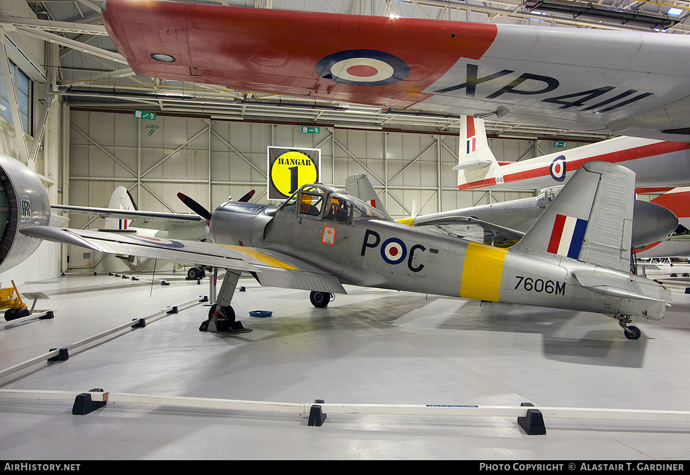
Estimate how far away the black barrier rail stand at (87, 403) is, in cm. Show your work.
Endpoints: (72, 407), (107, 394)
True size ≈ 28.2 cm
Size in pixels = √((107 − 72)² + (407 − 394)²) = 37 px
Focal length ≈ 380 px
Depth = focal length × true size ÷ size in pixels = 380 × 28.2 ÷ 37 = 289.6 cm
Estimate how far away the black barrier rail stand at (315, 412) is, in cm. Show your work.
Endpoints: (320, 399), (315, 426)
True size ≈ 19.5 cm
Size in pixels = √((320 − 315)² + (426 − 399)²) = 27 px
Depth = focal length × true size ÷ size in pixels = 380 × 19.5 ÷ 27 = 274.4 cm
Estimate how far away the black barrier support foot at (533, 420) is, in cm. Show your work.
Endpoints: (529, 402), (529, 435)
True size ≈ 21.8 cm
Size in pixels = 435 − 402 = 33 px
Depth = focal length × true size ÷ size in pixels = 380 × 21.8 ÷ 33 = 251.0 cm
